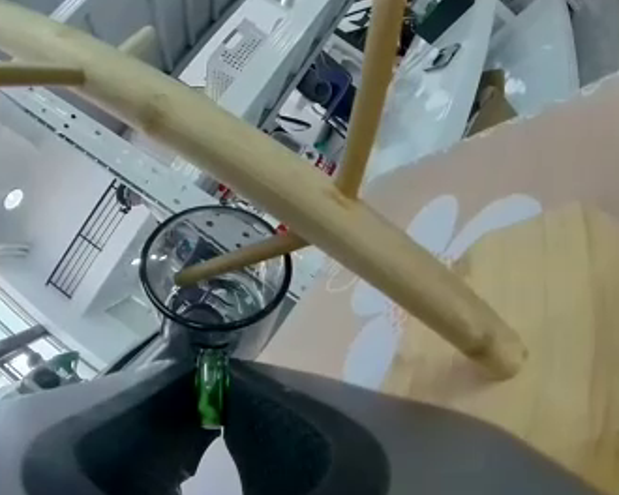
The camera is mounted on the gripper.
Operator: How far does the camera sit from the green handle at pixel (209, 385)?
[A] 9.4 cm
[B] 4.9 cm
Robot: [A]
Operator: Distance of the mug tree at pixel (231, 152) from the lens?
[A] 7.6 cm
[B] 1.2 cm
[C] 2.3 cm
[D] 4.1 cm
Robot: [A]
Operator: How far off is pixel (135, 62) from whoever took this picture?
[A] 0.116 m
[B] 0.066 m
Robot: [B]
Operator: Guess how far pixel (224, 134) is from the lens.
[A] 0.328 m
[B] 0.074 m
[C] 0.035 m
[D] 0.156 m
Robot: [B]
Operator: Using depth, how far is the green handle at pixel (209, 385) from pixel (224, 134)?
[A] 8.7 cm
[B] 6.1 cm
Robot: [A]
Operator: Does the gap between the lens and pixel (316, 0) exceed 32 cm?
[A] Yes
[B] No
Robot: [A]
